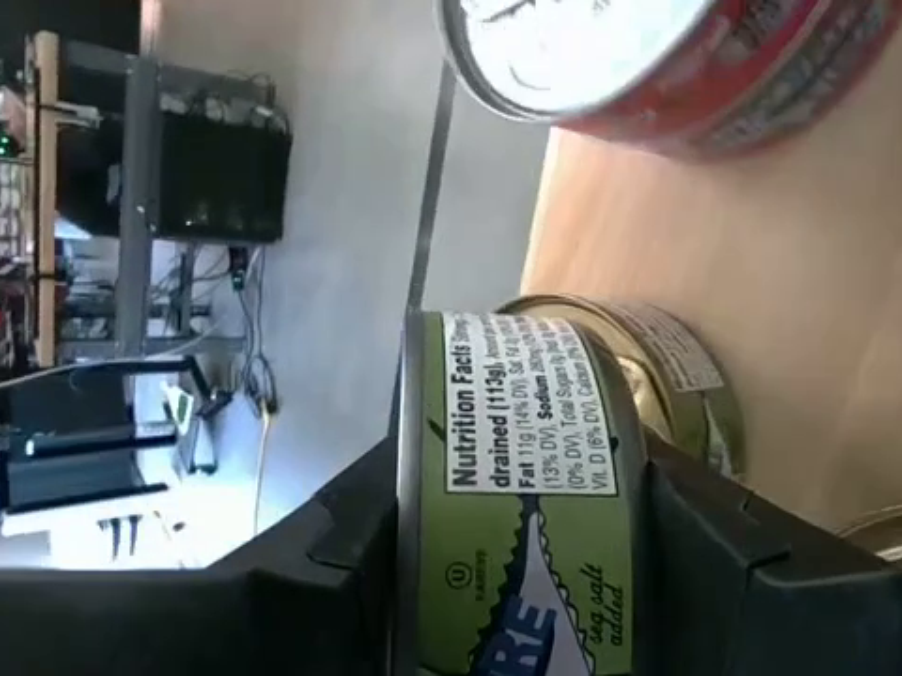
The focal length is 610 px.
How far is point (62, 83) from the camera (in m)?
2.317
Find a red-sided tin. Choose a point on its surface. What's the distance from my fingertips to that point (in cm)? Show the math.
Where the fingertips would meet: at (521, 451), depth ≈ 11.0 cm
Red-sided tin: at (692, 77), depth ≈ 11.3 cm
Ahead = object depth - fingertip depth = 11.3 - 11.0 = 0.3 cm
Right of the fingertips ≈ 3.3 cm
Down from the fingertips ≈ -6.9 cm
Straight-line distance = √(ahead² + right² + down²) = √(0.3² + 3.3² + (-6.9)²) = 7.7 cm
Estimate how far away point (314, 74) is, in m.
2.294
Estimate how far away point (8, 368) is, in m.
2.875
